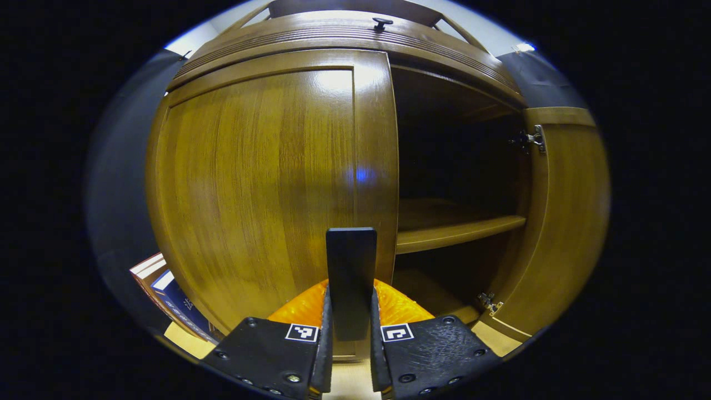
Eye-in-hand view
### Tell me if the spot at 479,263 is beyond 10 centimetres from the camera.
yes

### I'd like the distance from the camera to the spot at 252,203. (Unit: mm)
124 millimetres

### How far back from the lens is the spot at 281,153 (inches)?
4.7 inches

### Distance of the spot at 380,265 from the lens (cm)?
14.0 centimetres

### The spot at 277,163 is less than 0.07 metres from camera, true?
no

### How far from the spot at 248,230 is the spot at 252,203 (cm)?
2.8 centimetres

